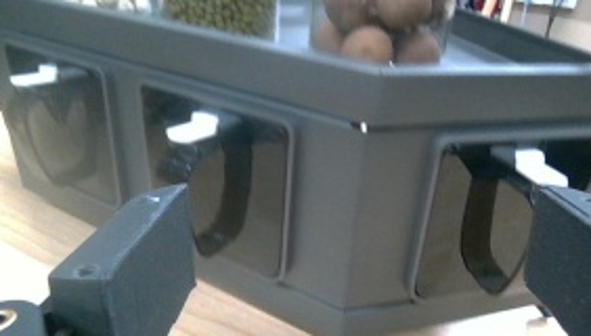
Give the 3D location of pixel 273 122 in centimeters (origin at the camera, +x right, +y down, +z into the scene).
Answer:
(-0.8, -1.6, 16.8)

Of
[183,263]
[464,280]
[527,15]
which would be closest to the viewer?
[183,263]

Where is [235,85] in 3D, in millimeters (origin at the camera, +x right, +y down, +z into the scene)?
(-23, -32, 178)

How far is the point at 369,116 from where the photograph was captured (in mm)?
146

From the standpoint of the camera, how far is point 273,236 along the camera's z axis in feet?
0.60

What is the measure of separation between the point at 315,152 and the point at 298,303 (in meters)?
0.07

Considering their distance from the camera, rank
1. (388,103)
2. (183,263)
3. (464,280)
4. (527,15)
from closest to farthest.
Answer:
1. (183,263)
2. (388,103)
3. (464,280)
4. (527,15)

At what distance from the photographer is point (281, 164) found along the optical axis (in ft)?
0.56

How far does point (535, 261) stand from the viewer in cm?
9.3

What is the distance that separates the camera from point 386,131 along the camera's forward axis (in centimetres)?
14.8

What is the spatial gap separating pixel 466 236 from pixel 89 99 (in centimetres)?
19.7

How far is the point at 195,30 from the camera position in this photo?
7.52 inches

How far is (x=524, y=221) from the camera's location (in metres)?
0.16

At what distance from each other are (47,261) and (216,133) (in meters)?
0.22

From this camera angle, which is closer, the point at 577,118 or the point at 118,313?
the point at 118,313

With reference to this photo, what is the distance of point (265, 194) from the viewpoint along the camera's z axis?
0.590 ft

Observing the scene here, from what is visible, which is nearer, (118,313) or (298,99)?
(118,313)

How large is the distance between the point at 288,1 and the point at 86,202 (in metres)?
0.24

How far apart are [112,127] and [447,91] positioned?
16.7cm

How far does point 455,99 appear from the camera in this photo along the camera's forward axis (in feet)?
0.48

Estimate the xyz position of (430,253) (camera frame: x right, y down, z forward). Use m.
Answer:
(0.051, 0.032, 0.169)

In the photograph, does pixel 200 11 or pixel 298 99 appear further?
pixel 200 11

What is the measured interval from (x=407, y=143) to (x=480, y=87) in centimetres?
3.0
